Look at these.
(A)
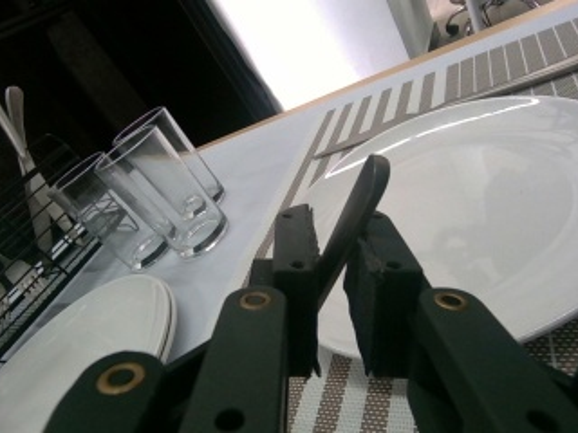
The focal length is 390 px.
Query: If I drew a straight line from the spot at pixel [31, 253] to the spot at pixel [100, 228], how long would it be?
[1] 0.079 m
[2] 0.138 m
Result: 2
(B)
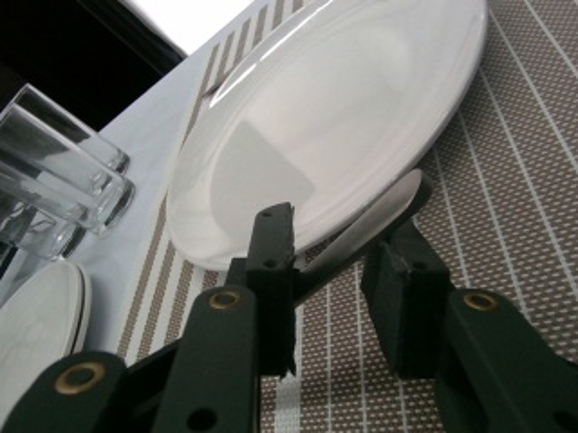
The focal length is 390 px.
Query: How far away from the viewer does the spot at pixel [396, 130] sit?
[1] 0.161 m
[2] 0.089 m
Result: 1
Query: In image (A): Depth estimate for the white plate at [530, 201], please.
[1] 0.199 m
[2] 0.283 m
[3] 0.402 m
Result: 1
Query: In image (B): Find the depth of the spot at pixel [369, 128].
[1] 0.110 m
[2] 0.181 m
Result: 2
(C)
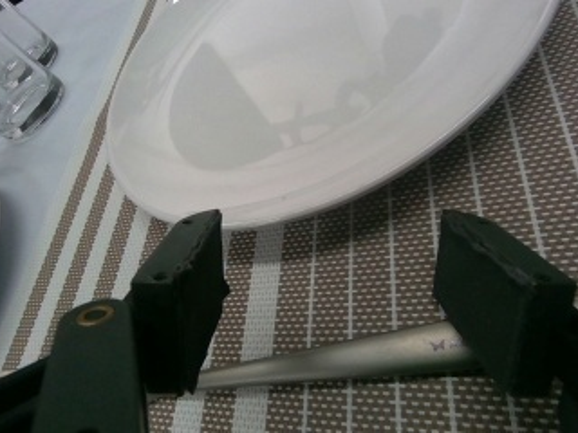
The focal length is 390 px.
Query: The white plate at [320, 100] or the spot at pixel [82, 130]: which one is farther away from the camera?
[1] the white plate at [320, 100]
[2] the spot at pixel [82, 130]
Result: 2
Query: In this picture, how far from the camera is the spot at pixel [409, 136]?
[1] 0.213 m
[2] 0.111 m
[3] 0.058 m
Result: 2
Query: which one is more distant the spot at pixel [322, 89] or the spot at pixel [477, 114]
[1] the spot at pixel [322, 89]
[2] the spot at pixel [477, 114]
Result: 1
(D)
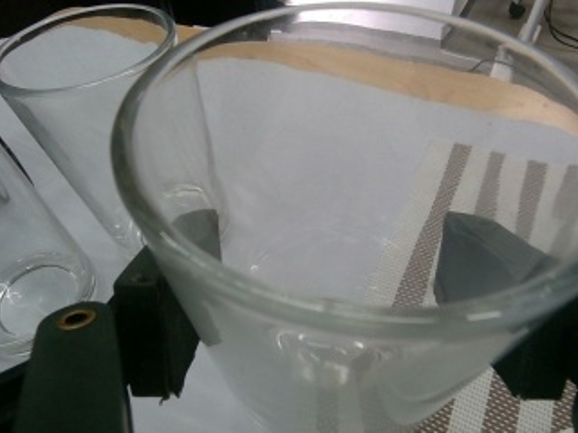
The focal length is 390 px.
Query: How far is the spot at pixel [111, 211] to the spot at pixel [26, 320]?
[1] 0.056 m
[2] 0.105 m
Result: 1
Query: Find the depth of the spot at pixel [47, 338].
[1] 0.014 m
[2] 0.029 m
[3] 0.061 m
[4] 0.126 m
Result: 3
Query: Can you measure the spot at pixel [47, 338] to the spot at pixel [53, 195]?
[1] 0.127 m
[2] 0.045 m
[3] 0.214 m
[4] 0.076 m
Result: 3
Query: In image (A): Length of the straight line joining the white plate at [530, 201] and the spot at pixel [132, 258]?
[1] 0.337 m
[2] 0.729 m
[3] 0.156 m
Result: 1
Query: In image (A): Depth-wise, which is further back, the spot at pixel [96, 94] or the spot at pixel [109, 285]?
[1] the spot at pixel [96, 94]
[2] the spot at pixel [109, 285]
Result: 1
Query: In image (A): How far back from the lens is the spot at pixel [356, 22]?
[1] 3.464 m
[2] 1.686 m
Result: 2
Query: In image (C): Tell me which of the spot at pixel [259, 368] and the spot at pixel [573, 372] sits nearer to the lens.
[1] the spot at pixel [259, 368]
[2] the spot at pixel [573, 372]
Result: 2
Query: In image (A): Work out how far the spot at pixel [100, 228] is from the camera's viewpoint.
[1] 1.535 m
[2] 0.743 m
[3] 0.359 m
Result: 3
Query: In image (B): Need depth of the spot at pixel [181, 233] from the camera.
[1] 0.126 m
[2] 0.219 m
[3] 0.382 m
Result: 2
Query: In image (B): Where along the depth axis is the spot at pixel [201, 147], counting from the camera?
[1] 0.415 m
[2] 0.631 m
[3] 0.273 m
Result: 3
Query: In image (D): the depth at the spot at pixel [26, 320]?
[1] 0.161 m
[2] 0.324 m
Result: 1
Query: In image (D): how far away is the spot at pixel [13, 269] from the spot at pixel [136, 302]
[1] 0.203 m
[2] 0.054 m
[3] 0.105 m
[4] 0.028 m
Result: 3
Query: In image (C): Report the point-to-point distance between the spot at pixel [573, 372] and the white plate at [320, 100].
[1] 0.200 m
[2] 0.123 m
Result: 2
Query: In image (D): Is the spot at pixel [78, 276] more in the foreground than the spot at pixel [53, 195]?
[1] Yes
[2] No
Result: 1
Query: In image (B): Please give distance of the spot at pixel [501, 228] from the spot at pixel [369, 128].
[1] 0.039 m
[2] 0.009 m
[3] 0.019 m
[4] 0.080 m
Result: 4
